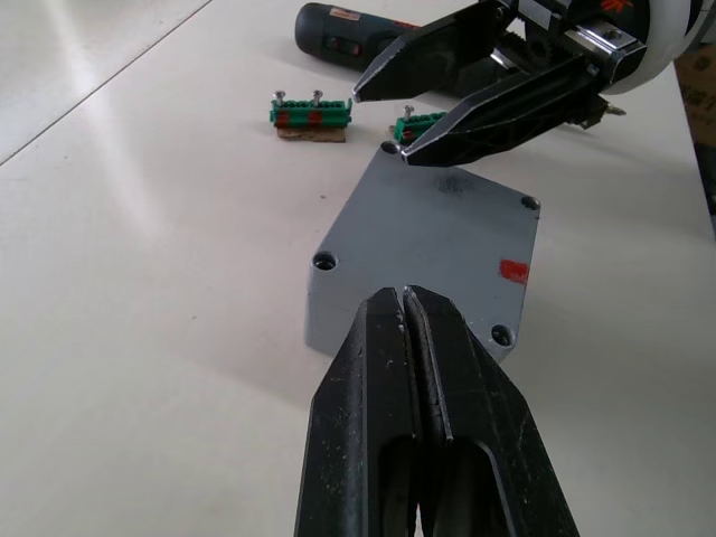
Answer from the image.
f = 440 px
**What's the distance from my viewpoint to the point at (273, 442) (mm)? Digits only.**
163

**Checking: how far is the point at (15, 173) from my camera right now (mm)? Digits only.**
221

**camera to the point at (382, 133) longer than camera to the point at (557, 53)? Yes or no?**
yes

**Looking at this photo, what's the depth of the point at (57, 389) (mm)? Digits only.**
162

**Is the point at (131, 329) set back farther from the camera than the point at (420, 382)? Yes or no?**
yes

